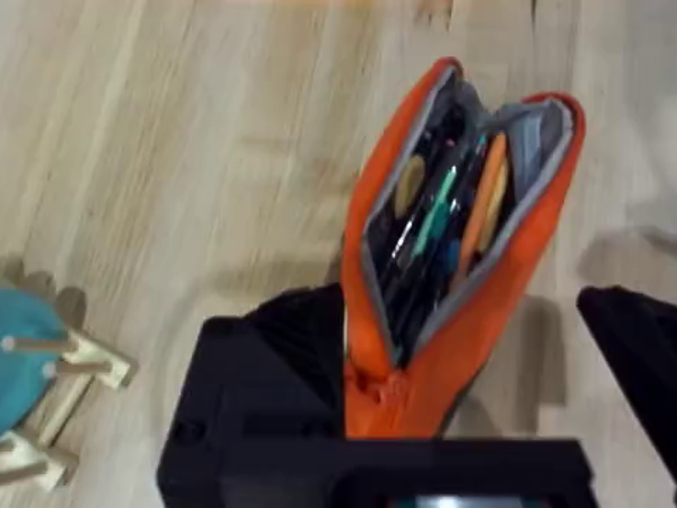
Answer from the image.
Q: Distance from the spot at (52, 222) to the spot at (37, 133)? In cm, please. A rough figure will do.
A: 7
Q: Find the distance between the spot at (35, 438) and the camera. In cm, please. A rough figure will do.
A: 32
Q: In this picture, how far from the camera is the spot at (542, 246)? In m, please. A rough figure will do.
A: 0.27
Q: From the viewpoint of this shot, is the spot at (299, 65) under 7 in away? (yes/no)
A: No.
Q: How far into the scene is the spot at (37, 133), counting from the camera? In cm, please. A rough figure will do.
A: 37
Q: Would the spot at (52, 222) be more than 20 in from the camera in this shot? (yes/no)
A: No.
